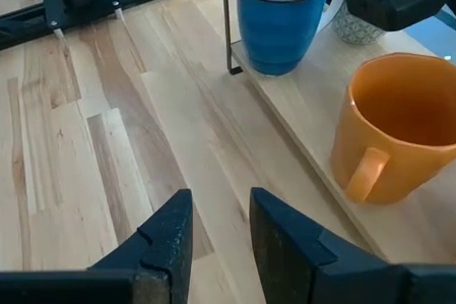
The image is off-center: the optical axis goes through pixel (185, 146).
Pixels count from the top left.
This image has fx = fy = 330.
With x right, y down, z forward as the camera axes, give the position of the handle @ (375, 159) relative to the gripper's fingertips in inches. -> [4.3, -0.4, 4.1]
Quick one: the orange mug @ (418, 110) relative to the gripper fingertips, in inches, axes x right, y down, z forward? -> [6.8, -1.8, 6.1]
